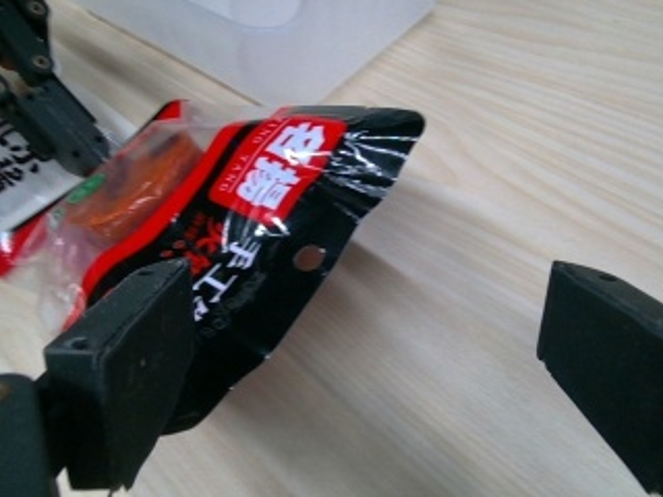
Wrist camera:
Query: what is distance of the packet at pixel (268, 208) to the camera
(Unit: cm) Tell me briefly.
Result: The depth of the packet at pixel (268, 208) is 12cm.
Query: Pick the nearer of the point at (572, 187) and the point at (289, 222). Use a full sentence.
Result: The point at (572, 187) and the point at (289, 222) differ in depth, and the closer of them is the point at (289, 222).
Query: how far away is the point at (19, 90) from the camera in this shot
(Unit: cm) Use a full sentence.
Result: The distance from the camera to the point at (19, 90) is 18cm.
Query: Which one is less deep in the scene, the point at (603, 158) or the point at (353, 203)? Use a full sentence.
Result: Comparing the point at (603, 158) and the point at (353, 203), the smaller distance from the camera belongs to the point at (353, 203).
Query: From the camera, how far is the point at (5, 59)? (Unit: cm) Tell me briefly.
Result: The point at (5, 59) lies at roughly 19cm from the camera.
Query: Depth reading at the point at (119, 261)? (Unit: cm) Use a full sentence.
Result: Seen from the camera, the point at (119, 261) lies at a depth of 13cm.
